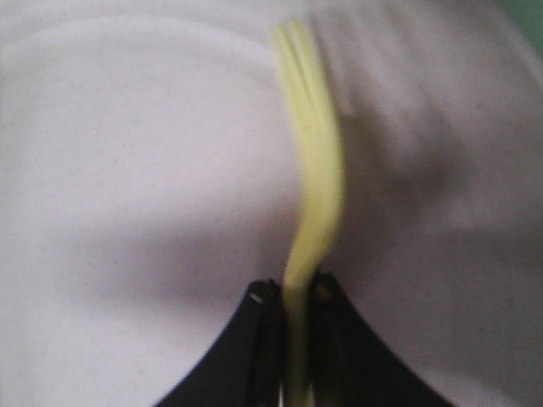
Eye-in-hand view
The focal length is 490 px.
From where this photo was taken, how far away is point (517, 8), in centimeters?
11.1 centimeters

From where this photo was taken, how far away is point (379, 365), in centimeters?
7.7 centimeters

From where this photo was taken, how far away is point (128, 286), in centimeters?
13.8 centimeters

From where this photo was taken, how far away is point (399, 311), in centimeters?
12.9 centimeters

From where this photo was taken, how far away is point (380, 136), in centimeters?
12.1 centimeters

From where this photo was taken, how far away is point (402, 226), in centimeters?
12.4 centimeters

